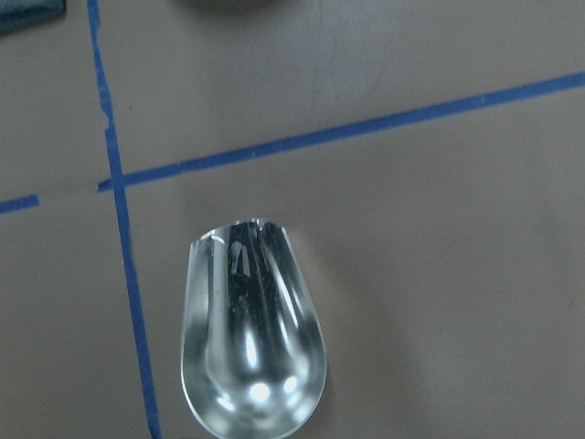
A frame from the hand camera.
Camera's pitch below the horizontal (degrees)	81
